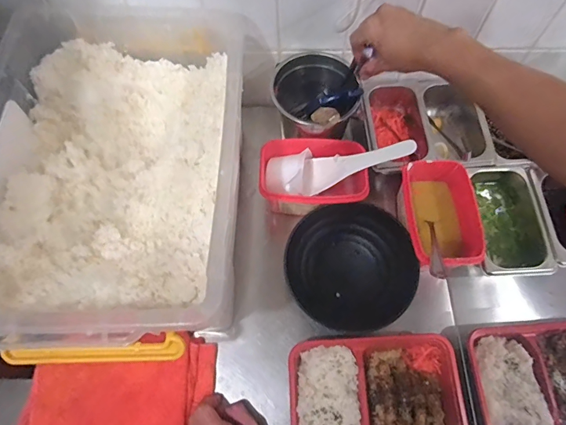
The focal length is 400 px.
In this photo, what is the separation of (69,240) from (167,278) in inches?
5.01

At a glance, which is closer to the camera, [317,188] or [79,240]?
[79,240]

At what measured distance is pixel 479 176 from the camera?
2.016ft

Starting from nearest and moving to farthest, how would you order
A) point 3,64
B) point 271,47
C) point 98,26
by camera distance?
point 3,64, point 98,26, point 271,47

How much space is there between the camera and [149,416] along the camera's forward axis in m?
0.53

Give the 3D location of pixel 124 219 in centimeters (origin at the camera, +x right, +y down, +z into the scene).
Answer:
(-20.5, 0.9, 53.1)

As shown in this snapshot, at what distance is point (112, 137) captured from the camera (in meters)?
0.56

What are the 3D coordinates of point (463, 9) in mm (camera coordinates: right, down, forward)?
(259, -290, 541)

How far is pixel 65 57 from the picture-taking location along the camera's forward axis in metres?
0.54

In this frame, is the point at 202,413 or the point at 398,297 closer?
the point at 202,413

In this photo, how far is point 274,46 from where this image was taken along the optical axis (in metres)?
0.61

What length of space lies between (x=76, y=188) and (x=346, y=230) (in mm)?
373

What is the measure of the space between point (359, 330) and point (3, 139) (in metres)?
0.53

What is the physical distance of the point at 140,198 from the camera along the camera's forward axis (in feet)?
1.75

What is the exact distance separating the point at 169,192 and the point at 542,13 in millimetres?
597

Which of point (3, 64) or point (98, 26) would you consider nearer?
point (3, 64)

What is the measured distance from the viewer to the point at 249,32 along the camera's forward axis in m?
0.58

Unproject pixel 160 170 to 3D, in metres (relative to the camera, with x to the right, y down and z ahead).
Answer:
(-0.161, -0.056, 0.535)

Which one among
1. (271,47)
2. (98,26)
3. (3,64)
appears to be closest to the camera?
(3,64)

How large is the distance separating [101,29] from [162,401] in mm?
496

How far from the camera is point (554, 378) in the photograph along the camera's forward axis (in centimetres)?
52.1

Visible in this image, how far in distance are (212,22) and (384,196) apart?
39.0 cm

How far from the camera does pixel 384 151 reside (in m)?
0.57
